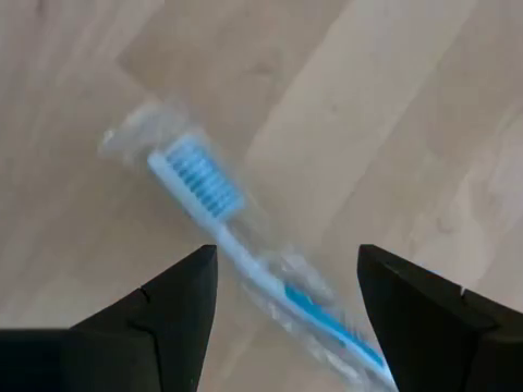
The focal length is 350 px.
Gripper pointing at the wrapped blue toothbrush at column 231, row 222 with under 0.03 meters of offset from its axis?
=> Yes
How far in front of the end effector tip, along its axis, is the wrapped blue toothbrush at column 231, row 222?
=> Around 18 millimeters forward.
